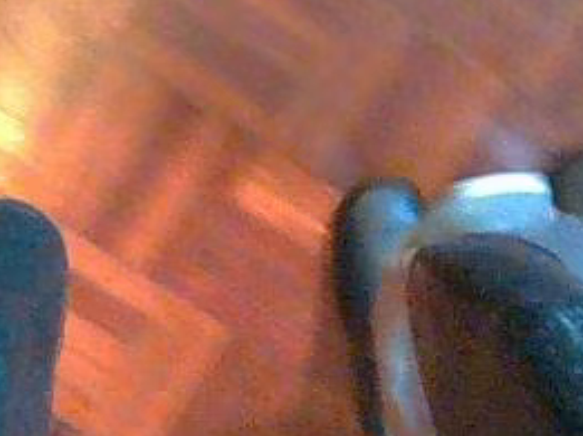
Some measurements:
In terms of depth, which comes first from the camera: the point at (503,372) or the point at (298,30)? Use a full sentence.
Checking the point at (503,372) against the point at (298,30), the one with less depth is the point at (503,372).

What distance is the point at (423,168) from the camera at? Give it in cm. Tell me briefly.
The depth at the point at (423,168) is 65.2 cm.

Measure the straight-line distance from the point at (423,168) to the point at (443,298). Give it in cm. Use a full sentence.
Taking depth into account, the point at (423,168) and the point at (443,298) are 55.8 cm apart.

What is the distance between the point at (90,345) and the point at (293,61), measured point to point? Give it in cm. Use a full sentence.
From the point at (90,345) to the point at (293,61) it is 25.1 cm.

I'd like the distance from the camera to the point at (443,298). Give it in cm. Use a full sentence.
The range from the camera to the point at (443,298) is 10.0 cm.

